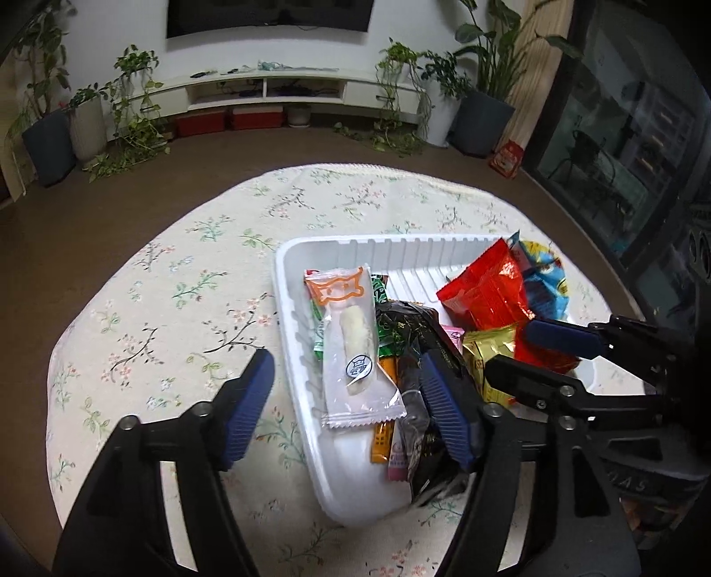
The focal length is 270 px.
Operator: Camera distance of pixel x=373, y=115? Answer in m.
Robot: 1.580 metres.
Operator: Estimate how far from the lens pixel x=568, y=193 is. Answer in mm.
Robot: 1776 millimetres.
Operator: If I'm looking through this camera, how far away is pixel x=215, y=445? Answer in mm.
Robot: 61 millimetres.
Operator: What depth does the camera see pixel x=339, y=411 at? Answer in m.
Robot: 0.134 metres.
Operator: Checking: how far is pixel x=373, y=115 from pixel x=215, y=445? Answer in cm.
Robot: 193.2 centimetres.
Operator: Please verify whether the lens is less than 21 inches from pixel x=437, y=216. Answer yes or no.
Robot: Yes.
